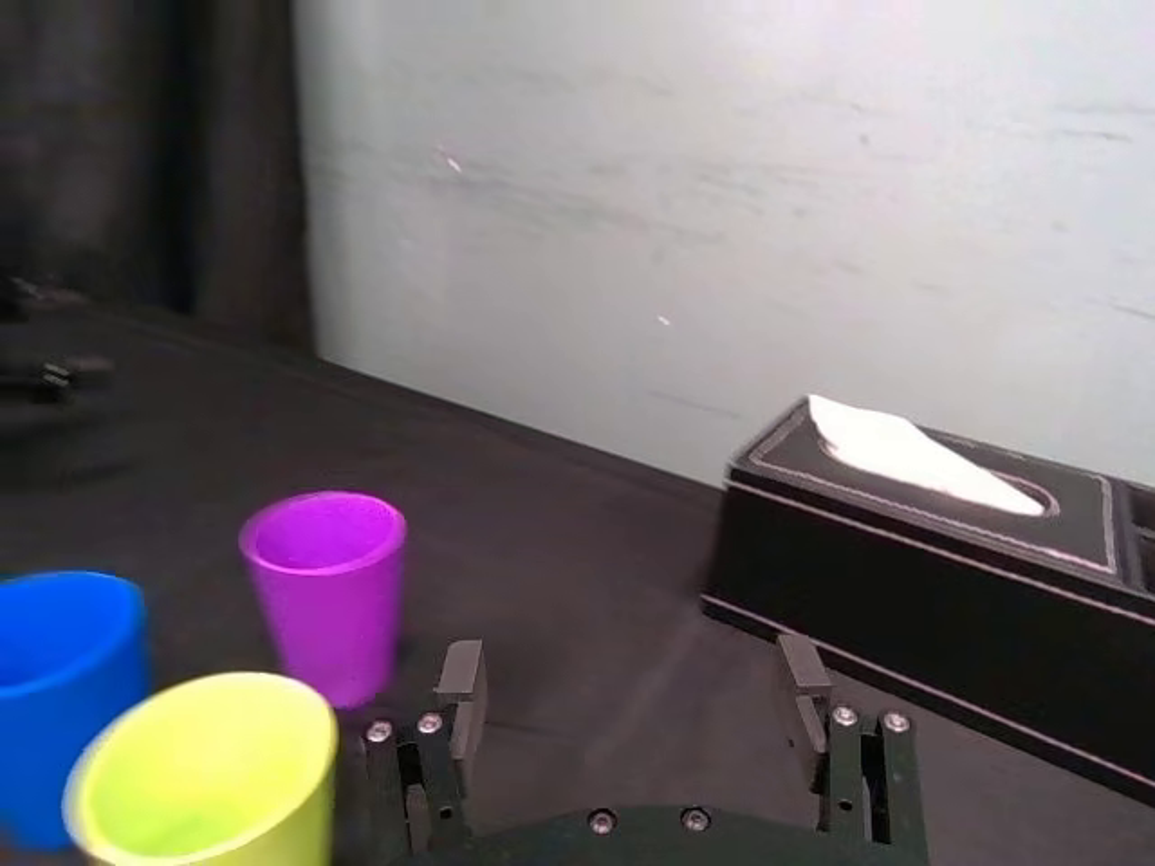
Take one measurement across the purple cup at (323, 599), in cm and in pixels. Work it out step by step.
Actual size ≈ 5.9 cm
Opposite edges: (259, 596), (402, 603)
Size in the image = √((402 − 259)² + (603 − 596)²) = 143 px
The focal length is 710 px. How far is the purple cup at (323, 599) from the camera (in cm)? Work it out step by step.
Distance = focal length × actual size / size in the image = 710 × 5.9 / 143 = 29.3 cm
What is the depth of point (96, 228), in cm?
82.3
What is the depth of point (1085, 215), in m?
0.572
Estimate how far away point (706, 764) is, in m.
0.306
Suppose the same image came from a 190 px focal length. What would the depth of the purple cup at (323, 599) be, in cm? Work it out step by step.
Distance = focal length × actual size / size in the image = 190 × 5.9 / 143 = 7.8 cm
